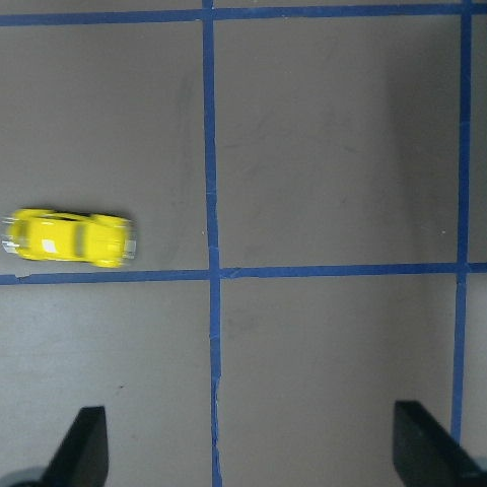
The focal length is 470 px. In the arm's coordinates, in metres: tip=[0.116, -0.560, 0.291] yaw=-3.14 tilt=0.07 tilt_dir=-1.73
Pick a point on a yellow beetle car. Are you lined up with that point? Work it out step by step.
Yellow beetle car: at (100, 240)
Spot straight below the gripper: (224, 294)
Gap right in the picture ≈ -0.114 m
Gap up in the picture ≈ 0.054 m
Picture right, in the arm's axes = (cos(yaw), sin(yaw)) = (cos(-3.14), sin(-3.14)) = (-1.000, -0.002)
Picture up, in the arm's axes = (-sin(yaw), cos(yaw)) = (0.002, -1.000)
Move = gap right * picture right + gap up * picture up = -0.114 * (-1.000, -0.002) + 0.054 * (0.002, -1.000) = (0.114, -0.054) m
Goal = tip + move = (0.116, -0.560) + (0.114, -0.054) = (0.230, -0.614) m
Length of the move = sqrt(0.114^2 + (-0.054)^2) = 0.126 m
Lined up (within 0.02 m)? 0.126 >= 0.02, so no
